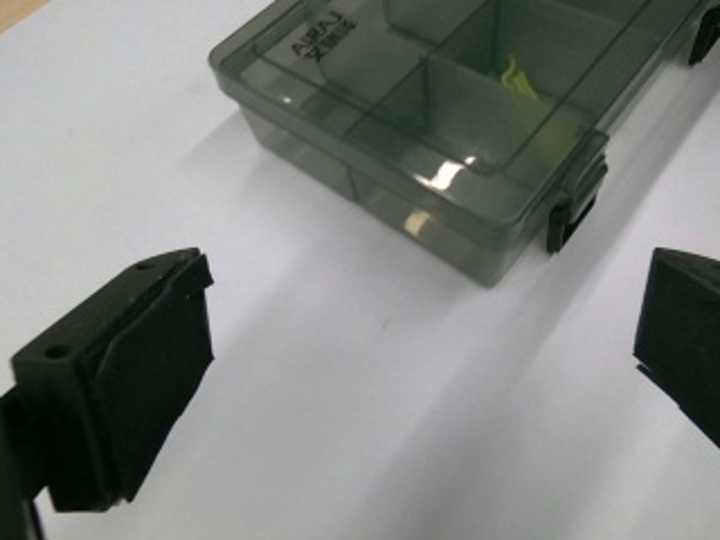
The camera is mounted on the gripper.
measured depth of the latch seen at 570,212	152 millimeters
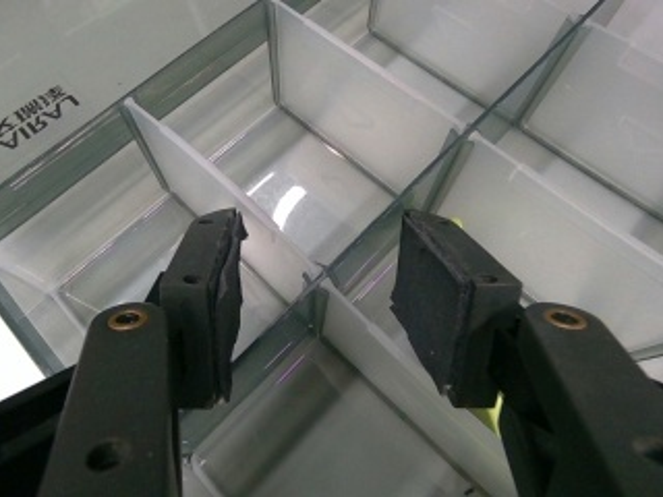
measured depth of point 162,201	137 millimeters
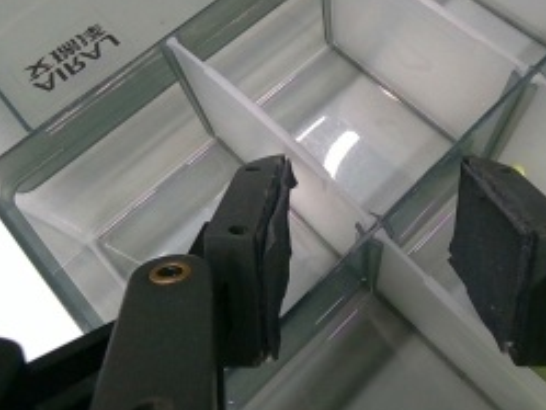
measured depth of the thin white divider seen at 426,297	82 millimeters
